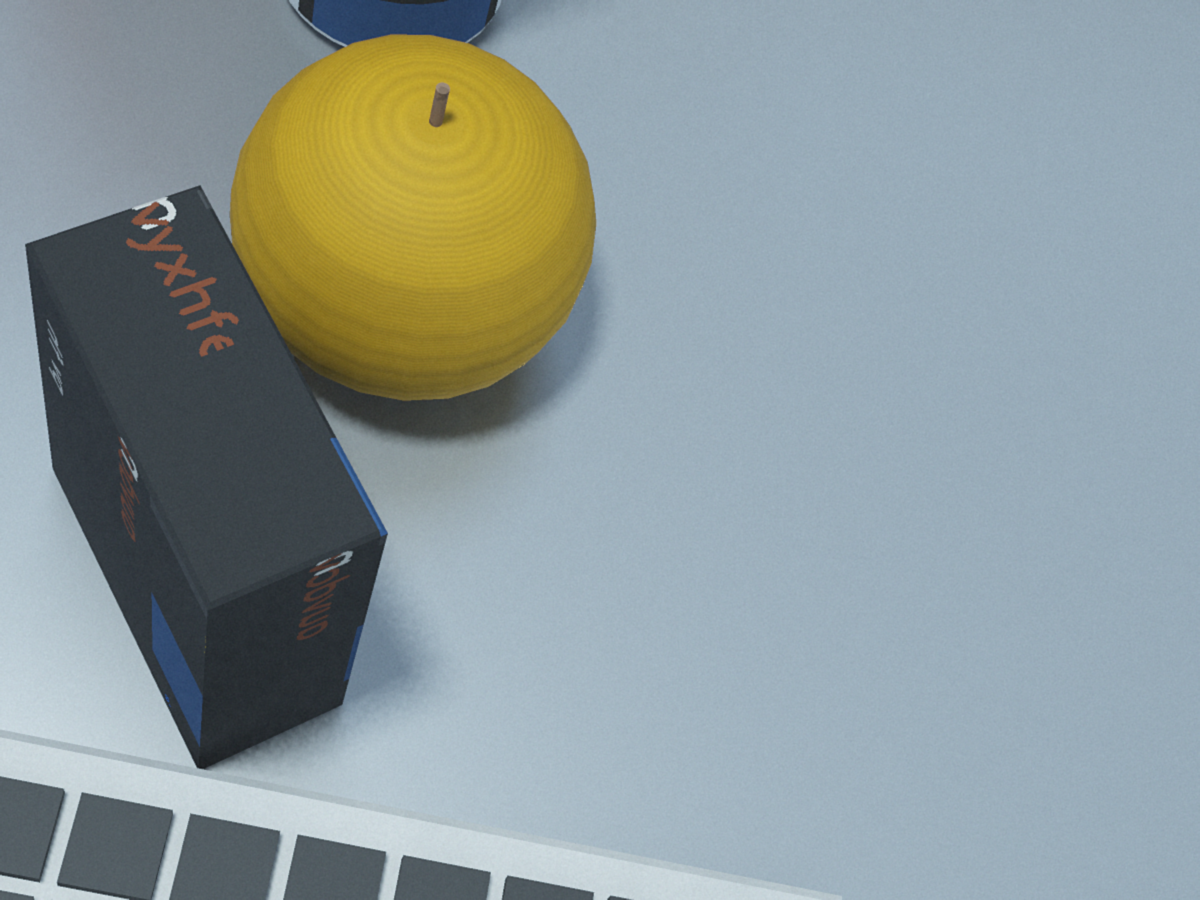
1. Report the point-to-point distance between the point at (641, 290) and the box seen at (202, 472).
Close to 15.4 cm.
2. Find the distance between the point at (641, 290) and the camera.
Approximately 41.7 cm.
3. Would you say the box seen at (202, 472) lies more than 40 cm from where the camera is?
No
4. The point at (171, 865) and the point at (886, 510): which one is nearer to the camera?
That would be the point at (171, 865).
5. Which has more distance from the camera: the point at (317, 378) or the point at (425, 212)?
The point at (317, 378), I'd say.
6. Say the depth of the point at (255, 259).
Close to 35.3 cm.
